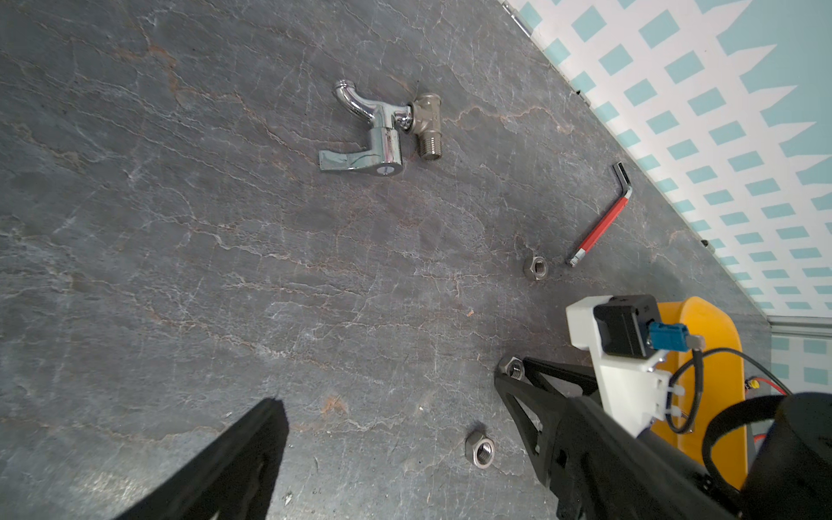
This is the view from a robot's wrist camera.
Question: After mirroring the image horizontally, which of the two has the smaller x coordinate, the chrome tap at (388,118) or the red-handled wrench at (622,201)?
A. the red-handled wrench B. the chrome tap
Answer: A

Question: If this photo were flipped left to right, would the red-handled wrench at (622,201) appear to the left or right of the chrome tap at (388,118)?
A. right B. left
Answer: B

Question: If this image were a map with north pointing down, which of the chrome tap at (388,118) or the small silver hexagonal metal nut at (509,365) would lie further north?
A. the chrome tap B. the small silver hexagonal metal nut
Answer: B

